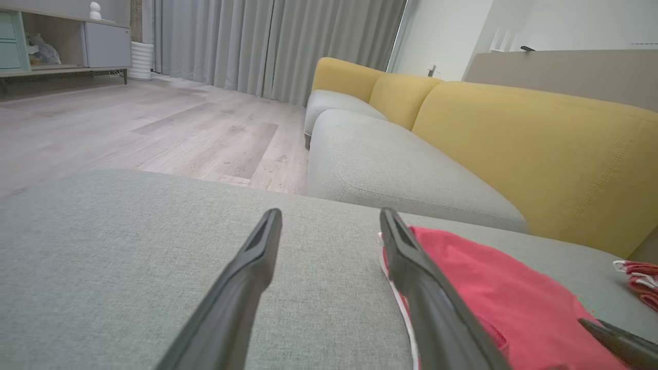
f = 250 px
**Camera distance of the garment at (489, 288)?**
195 millimetres

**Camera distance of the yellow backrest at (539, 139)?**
723 millimetres

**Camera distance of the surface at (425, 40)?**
2319 millimetres

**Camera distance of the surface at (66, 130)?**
1173 millimetres

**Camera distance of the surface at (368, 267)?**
253 millimetres

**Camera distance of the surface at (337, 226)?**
316 millimetres

